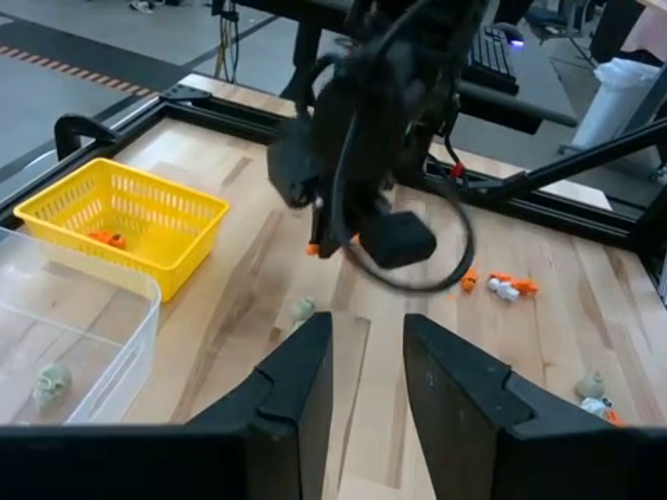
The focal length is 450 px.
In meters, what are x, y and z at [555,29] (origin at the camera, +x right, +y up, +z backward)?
(2.390, 2.376, -4.858)

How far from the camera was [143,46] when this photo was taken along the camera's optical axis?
3237mm

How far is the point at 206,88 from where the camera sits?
2.474 feet

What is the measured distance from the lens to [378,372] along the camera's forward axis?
39.6 cm

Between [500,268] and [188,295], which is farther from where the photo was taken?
[500,268]

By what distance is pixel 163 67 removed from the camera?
9.957 feet

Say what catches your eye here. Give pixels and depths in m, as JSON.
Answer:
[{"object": "grey-tan skull", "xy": [52, 384], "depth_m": 0.304}]

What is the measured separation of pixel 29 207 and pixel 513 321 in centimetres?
48.3

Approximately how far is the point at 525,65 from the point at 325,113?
994 mm

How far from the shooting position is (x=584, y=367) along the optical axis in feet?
1.489

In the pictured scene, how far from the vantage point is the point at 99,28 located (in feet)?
10.956

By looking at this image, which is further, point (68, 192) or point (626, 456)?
point (68, 192)

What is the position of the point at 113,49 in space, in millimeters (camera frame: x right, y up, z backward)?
(-1534, 1398, -3106)

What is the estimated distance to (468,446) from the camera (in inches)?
2.75

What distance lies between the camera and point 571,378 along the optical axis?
1.439 feet

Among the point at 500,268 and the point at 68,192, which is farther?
the point at 500,268

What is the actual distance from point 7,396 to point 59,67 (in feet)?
10.086

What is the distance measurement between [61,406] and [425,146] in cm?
52.4
